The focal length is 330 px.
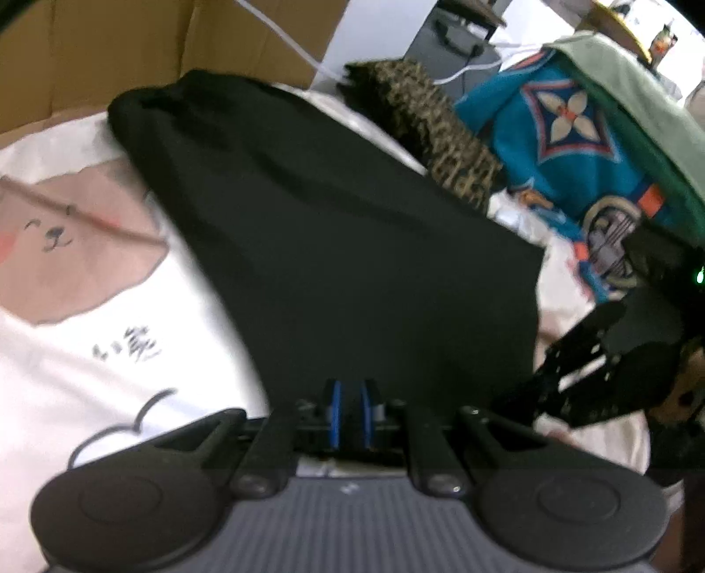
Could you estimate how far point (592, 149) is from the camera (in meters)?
0.42

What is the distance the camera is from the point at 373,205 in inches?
12.35

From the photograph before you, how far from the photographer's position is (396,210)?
321 mm

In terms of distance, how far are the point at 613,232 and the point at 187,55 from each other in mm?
752

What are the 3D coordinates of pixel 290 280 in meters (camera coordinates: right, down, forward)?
(-0.048, -0.017, 0.259)

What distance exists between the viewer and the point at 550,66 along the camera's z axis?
1.373ft

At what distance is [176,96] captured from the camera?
0.25m

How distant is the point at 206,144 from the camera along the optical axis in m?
0.26

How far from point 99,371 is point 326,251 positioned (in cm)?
20.9

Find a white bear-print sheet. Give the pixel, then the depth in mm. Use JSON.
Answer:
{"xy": [79, 273], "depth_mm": 209}

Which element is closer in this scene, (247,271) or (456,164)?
(247,271)

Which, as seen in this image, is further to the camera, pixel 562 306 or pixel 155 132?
pixel 562 306

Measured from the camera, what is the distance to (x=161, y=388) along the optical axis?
0.650 ft

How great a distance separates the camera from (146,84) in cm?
31.4

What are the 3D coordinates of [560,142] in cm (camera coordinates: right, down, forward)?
(39.2, -29.9, 46.9)

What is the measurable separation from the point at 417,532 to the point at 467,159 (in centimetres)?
47.5

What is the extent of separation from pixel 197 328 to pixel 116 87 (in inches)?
14.81

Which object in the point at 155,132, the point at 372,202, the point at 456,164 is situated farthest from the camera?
the point at 456,164
